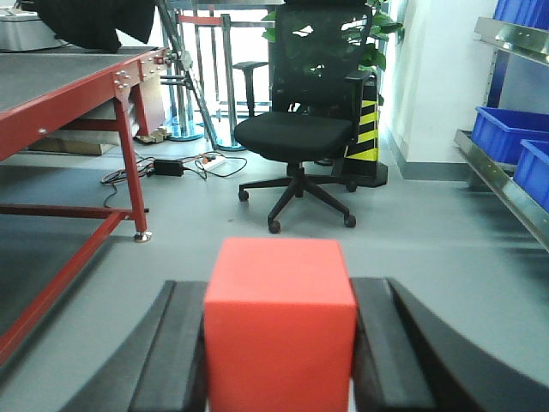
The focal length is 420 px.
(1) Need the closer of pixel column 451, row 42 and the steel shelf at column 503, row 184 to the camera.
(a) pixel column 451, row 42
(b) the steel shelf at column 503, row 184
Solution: b
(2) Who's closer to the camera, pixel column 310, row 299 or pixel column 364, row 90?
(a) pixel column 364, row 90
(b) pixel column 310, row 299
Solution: b
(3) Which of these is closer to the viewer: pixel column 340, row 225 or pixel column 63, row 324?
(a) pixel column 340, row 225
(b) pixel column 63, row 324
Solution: b
